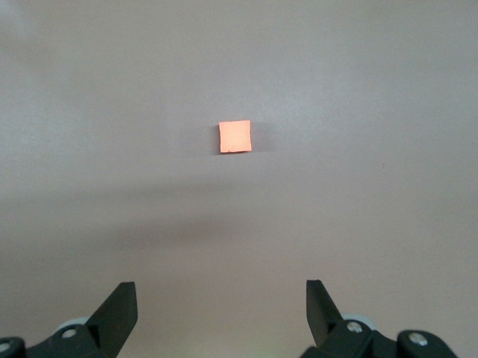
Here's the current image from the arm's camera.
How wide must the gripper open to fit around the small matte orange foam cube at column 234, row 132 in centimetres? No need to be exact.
6 cm.
